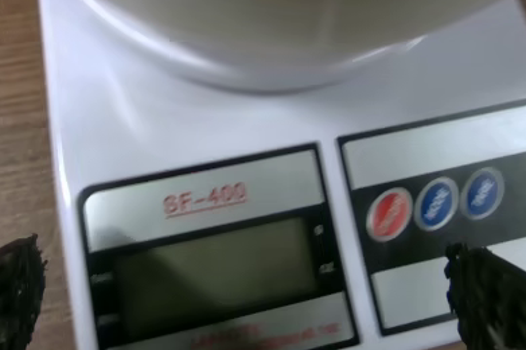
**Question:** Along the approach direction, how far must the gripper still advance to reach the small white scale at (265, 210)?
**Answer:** It's 0.025 m.

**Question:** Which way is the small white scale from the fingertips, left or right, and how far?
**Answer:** Approximately 0.003 m right.

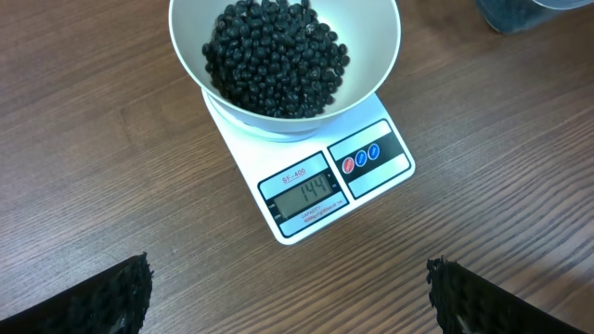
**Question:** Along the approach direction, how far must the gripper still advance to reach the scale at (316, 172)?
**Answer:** It's 0.176 m.

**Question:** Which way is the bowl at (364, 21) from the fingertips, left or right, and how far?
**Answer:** Approximately 0.058 m right.

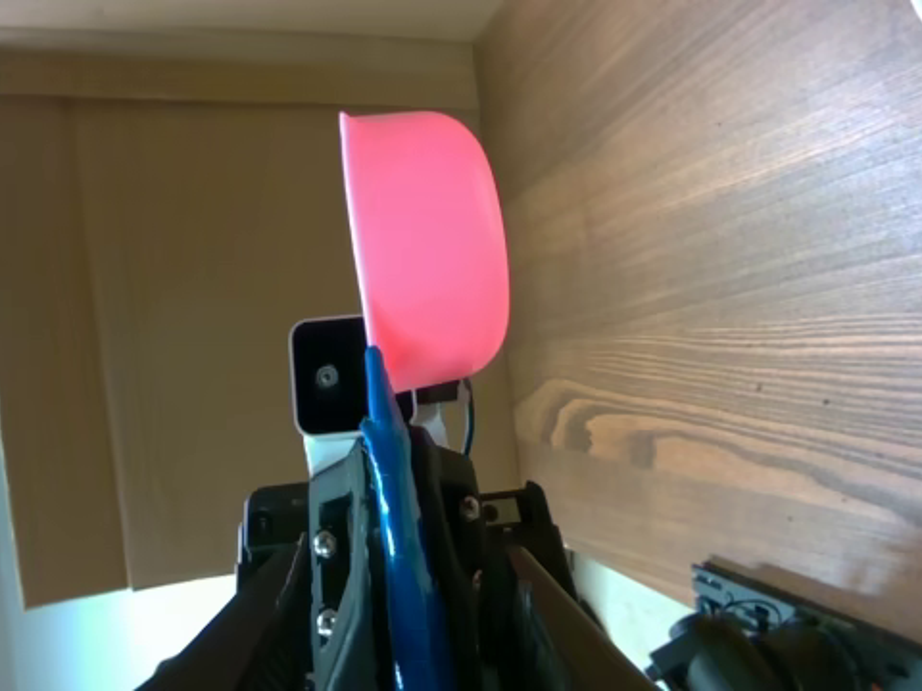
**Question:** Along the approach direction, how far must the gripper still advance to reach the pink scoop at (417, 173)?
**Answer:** It's 0.064 m.

